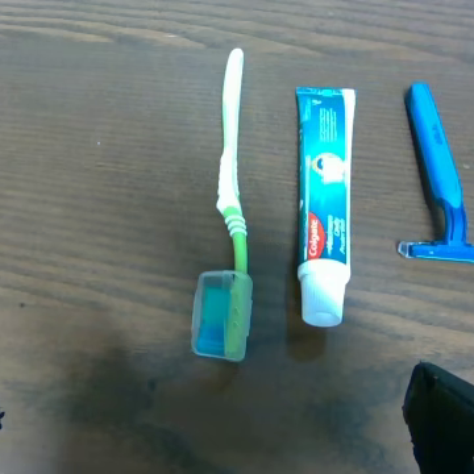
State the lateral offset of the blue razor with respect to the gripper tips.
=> right 0.118 meters
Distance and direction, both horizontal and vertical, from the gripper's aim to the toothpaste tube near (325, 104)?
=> right 0.073 meters, up 0.035 meters
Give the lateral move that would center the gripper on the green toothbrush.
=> right 0.015 meters
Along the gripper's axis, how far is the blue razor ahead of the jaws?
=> ~0.101 meters
